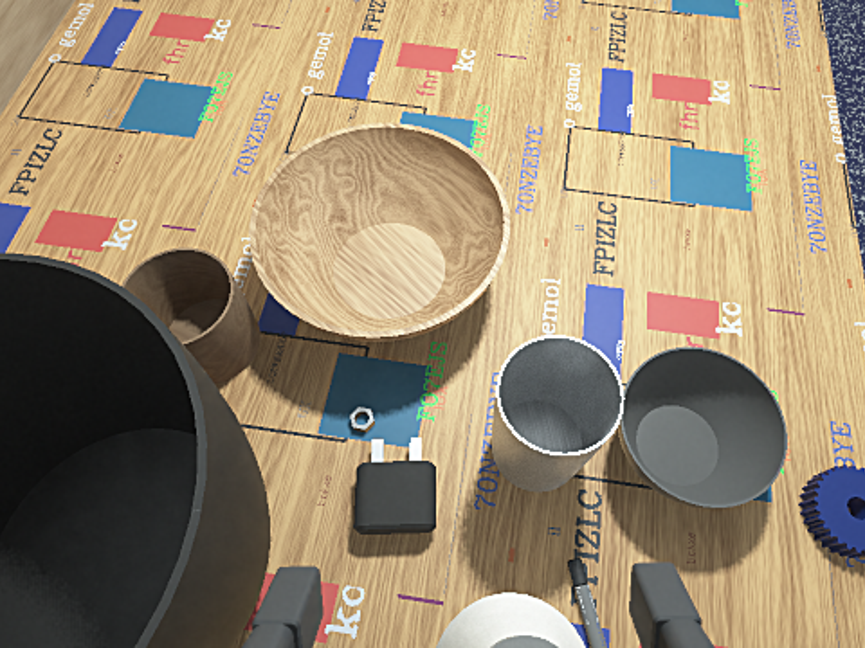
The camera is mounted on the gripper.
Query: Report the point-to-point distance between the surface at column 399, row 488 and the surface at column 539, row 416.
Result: 9.4 centimetres
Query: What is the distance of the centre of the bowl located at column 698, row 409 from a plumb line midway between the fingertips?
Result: 15.8 centimetres
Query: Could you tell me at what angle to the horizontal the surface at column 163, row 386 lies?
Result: 80 deg
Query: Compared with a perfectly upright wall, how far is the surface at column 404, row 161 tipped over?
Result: 30 deg
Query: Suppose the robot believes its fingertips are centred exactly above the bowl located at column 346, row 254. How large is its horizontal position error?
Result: 21.8 centimetres
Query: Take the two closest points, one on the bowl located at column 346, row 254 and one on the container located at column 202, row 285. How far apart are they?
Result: 1.4 centimetres
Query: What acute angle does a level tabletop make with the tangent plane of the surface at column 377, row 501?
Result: 0 deg
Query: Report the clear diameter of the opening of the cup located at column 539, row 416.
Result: 5.7 centimetres
